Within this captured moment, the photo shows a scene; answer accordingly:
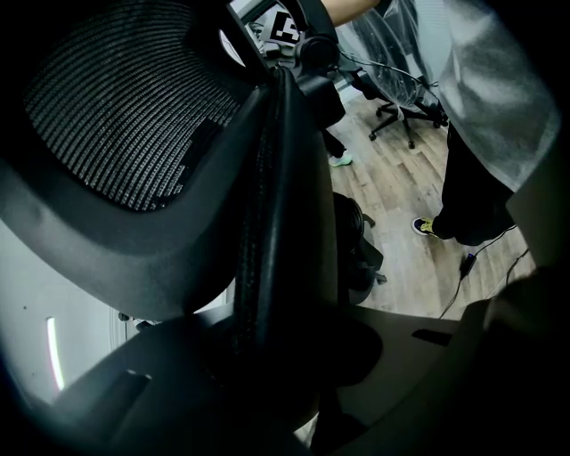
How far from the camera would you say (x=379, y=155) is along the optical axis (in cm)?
93.7

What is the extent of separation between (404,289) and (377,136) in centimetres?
130.7

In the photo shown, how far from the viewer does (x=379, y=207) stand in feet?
2.841

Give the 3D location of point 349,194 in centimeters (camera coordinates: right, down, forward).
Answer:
(55.1, -29.4, 106.8)

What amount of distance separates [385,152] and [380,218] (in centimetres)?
61.1

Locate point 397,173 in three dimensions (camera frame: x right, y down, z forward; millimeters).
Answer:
(862, -428, 809)

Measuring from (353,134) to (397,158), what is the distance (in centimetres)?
60.7

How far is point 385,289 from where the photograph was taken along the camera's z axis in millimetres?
703

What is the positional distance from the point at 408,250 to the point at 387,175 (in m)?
0.588

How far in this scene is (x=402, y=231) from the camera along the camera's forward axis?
72.6 cm

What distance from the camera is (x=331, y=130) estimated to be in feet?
4.694

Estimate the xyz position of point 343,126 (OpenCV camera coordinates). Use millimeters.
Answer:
(696, -1224, 1309)

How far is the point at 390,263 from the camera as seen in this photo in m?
0.730

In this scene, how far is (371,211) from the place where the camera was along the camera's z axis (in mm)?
904

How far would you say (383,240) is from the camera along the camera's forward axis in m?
0.800

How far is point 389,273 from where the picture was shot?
2.339 ft
